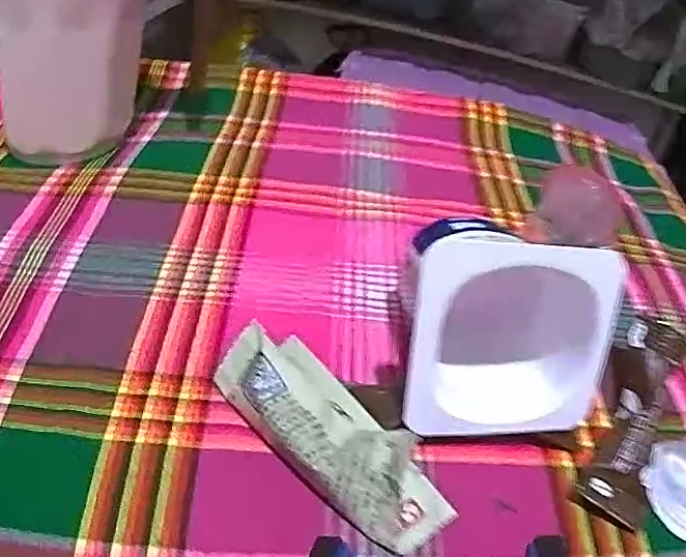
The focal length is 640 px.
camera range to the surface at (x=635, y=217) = 13.7 in
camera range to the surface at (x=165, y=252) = 10.0 in
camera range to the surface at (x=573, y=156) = 15.6 in
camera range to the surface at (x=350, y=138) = 14.3 in
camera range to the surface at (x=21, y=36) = 10.2 in
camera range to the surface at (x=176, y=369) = 8.1 in
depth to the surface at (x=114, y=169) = 11.9 in
